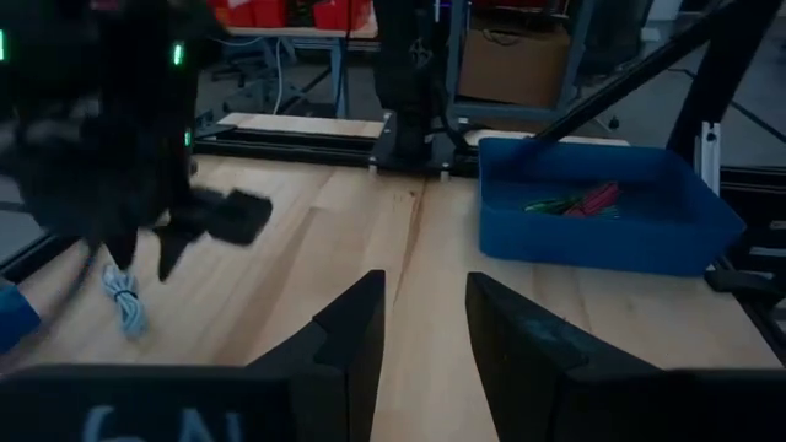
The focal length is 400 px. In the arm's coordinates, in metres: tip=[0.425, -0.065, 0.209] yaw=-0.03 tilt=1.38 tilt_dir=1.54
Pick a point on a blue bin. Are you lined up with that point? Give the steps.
Blue bin: pixel (676, 228)
Spot straight below the gripper: below the picture
Offset right in the picture ≈ 0.264 m
Offset up in the picture ≈ 0.242 m
Picture right, in the arm's axes = (cos(yaw), sin(yaw)) = (cos(-0.03), sin(-0.03)) = (1.000, -0.030)
Picture up, in the arm's axes = (-sin(yaw), cos(yaw)) = (0.030, 1.000)
Move = offset right × picture right + offset up × picture up = 0.264 × (1.000, -0.030) + 0.242 × (0.030, 1.000) = (0.271, 0.234) m
Goal = tip + move = (0.425, -0.065) + (0.271, 0.234) = (0.696, 0.169) m
Length of the move = √(0.271² + 0.234²) = 0.358 m
Lined up (within 0.02 m)? 0.358 ≥ 0.02, so no
